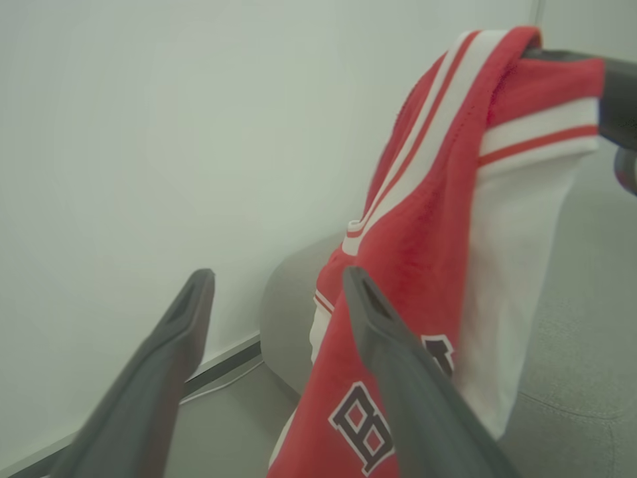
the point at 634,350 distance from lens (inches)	16
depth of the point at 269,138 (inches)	27
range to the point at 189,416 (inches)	26
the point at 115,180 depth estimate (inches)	19
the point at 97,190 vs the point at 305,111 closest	point at 97,190
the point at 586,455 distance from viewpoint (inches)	12
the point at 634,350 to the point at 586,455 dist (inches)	6
